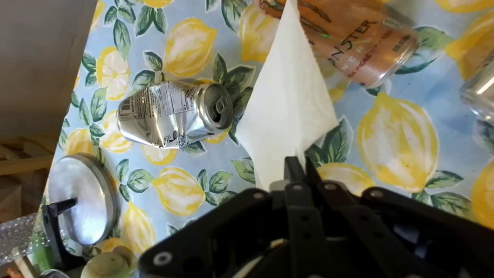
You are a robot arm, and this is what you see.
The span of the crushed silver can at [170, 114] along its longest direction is 15 cm.
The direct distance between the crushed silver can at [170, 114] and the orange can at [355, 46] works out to 22 cm.
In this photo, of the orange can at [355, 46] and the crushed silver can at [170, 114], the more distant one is the crushed silver can.
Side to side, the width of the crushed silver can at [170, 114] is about 8 cm.
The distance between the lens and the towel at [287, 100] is 18 cm.
